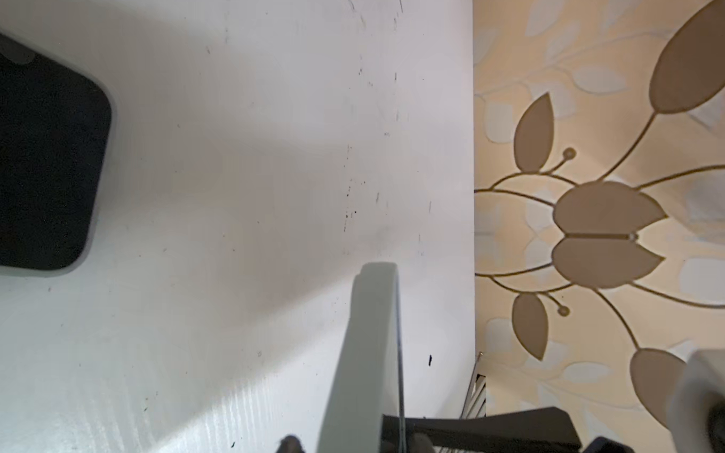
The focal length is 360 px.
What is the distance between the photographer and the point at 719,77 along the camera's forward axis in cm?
45.7

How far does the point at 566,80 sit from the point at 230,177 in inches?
21.22

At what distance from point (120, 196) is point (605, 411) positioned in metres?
0.70

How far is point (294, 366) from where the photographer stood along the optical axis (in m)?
0.24

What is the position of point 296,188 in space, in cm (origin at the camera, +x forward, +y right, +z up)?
(24.4, -4.5, 2.3)

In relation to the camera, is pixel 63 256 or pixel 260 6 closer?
pixel 63 256

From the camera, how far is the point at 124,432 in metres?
0.15

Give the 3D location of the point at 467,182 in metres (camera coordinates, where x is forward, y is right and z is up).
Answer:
(0.539, 0.155, 0.059)

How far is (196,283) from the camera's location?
0.600ft

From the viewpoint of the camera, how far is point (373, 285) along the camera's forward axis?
0.09m

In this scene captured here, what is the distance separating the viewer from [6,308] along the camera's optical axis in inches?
4.88

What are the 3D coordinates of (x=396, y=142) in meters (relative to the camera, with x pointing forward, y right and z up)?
(0.358, 0.033, 0.076)

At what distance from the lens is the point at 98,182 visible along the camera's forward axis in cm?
14.1

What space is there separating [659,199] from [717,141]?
0.277 feet

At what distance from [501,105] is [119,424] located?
0.62m

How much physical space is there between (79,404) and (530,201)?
0.60 meters

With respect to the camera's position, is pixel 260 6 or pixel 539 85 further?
pixel 539 85

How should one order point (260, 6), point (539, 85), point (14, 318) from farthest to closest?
point (539, 85), point (260, 6), point (14, 318)

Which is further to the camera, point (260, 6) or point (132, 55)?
point (260, 6)

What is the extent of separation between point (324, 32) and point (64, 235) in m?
0.21

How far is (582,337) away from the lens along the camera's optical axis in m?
0.57

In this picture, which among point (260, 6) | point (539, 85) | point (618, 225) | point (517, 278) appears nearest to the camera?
point (260, 6)

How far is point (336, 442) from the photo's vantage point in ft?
0.19
